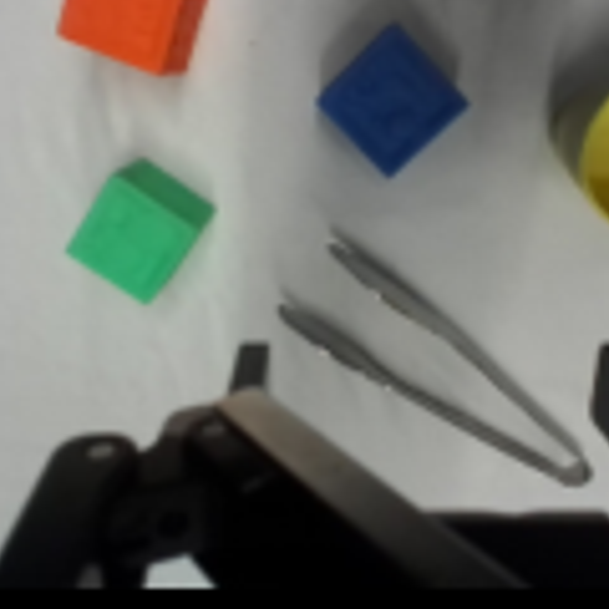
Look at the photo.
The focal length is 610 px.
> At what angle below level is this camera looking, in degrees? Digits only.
69
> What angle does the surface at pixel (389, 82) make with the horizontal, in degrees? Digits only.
4
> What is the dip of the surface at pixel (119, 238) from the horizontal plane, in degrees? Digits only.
1
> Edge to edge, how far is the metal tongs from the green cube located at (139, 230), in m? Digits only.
0.07
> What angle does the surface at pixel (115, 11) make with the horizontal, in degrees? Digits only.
1
